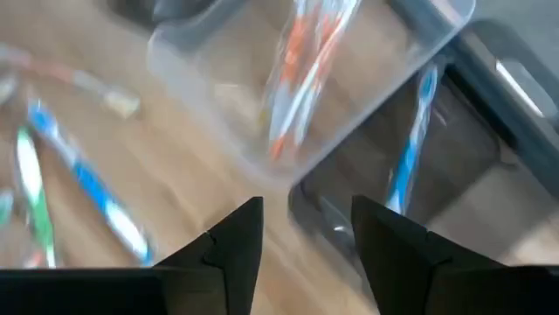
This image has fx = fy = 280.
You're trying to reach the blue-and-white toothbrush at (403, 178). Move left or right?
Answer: right
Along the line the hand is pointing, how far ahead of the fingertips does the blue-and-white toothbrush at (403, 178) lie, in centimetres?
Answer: about 13.9cm
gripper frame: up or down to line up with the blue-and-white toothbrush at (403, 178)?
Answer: down
